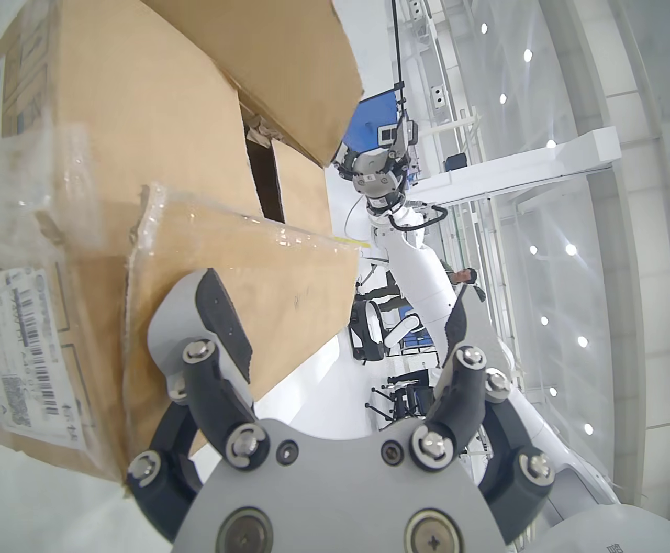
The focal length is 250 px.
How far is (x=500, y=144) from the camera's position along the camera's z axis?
223.48 inches

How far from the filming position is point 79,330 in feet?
0.26

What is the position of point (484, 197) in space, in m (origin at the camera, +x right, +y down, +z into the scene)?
(3.123, -1.737, 5.355)

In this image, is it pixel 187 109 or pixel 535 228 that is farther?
pixel 535 228

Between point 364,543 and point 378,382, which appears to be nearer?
point 364,543

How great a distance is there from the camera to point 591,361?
4840 millimetres

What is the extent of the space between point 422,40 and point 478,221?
4.28 metres

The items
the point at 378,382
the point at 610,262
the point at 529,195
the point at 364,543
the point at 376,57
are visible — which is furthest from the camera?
the point at 529,195

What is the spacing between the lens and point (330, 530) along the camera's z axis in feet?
0.16

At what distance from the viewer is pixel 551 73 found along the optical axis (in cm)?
437.4

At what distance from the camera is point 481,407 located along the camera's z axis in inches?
2.73

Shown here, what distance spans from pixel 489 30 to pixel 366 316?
7045 millimetres

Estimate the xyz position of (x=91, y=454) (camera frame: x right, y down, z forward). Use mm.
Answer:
(-90, 64, 82)

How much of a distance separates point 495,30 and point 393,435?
802.1cm

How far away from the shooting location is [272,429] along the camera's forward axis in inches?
2.53

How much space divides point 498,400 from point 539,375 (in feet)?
26.41

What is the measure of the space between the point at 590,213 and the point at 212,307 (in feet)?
22.82

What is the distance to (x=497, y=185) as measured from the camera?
16.330 ft

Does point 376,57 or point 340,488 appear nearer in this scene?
point 340,488

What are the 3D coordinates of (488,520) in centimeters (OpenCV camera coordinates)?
(3.2, 5.4, 5.0)

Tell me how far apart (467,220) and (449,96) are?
2.98 m

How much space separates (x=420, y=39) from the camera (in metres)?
4.93

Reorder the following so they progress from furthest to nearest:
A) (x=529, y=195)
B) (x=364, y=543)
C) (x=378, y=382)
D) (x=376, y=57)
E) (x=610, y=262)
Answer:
(x=529, y=195) > (x=610, y=262) > (x=378, y=382) > (x=376, y=57) > (x=364, y=543)
